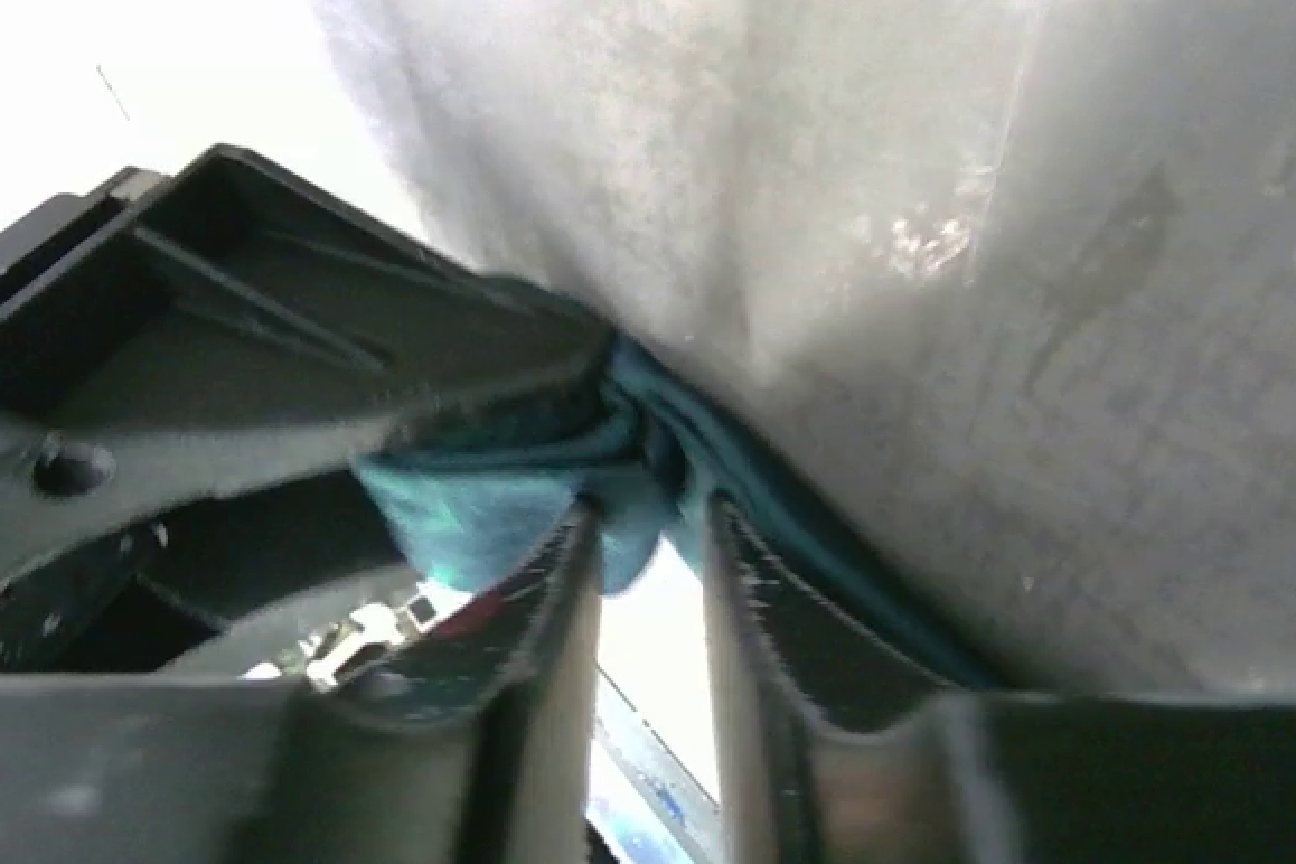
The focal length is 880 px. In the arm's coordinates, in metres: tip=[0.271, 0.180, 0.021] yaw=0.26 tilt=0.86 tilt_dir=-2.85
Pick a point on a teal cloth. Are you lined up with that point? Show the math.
Teal cloth: at (468, 506)
Going straight down, the gripper lands at: (658, 512)
Offset right in the picture ≈ -0.019 m
Offset up in the picture ≈ 0.003 m
Picture right, in the arm's axes = (cos(yaw), sin(yaw)) = (cos(0.26), sin(0.26)) = (0.966, 0.257)
Picture up, in the arm's axes = (-sin(yaw), cos(yaw)) = (-0.257, 0.966)
Move = offset right * picture right + offset up * picture up = -0.019 * (0.966, 0.257) + 0.003 * (-0.257, 0.966) = (-0.019, -0.002) m
Goal = tip + move = (0.271, 0.180) + (-0.019, -0.002) = (0.252, 0.178) m
Length of the move = sqrt((-0.019)^2 + (-0.002)^2) = 0.019 m
Lined up (within 0.02 m)? 0.019 < 0.02, so yes
